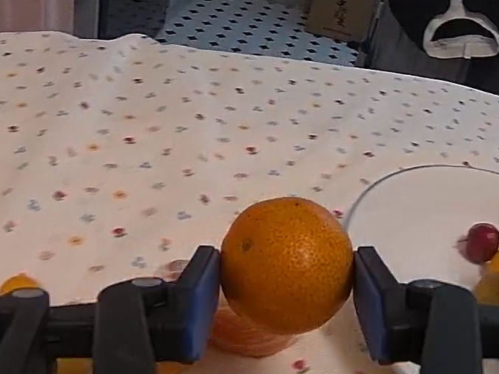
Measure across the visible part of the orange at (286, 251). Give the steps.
Actual span ≈ 3.8 cm
Opposite edges: (286, 197), (286, 334)
Span in the image = 334 - 197 = 137 px
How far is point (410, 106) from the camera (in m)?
0.501
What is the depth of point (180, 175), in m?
0.335
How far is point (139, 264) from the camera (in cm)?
27.1
